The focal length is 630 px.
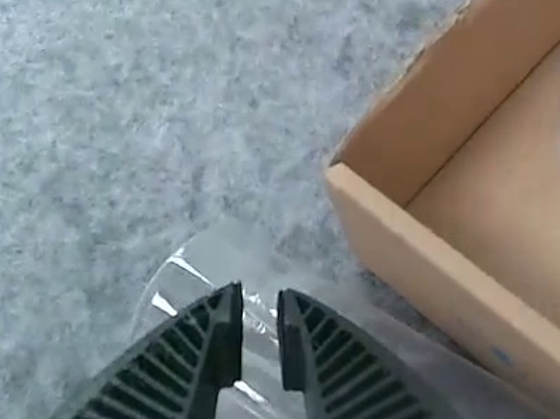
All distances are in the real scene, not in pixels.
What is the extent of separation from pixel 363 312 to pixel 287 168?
0.175ft

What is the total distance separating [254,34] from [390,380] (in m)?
0.156

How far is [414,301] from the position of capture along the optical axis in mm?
162

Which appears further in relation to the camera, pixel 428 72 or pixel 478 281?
pixel 428 72

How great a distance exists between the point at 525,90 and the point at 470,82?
1.27 inches

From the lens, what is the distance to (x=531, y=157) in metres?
0.187

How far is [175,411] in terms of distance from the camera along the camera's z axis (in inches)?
3.83

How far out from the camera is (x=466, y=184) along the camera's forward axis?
0.616 feet

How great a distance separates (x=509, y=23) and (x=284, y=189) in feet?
0.266

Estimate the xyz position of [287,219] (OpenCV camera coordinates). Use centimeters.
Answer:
(0.2, 0.3, 19.2)

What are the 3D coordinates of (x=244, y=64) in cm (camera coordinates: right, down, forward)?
(-1.2, -5.1, 22.1)

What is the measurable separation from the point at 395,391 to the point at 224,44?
0.522 ft

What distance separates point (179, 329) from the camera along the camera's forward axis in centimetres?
11.6

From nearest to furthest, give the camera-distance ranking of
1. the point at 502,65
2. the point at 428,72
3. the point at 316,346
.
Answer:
1. the point at 316,346
2. the point at 428,72
3. the point at 502,65

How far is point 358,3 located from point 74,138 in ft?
0.360

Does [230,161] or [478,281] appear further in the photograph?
[230,161]

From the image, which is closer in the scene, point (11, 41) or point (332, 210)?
point (332, 210)

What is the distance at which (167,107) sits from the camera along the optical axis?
21.6cm

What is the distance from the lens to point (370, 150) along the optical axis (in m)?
0.156

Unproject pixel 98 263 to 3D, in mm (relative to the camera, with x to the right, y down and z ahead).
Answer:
(-56, 16, 198)

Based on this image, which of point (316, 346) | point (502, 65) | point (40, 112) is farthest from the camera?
point (40, 112)

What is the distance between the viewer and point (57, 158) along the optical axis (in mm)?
216

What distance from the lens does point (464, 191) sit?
0.187 metres
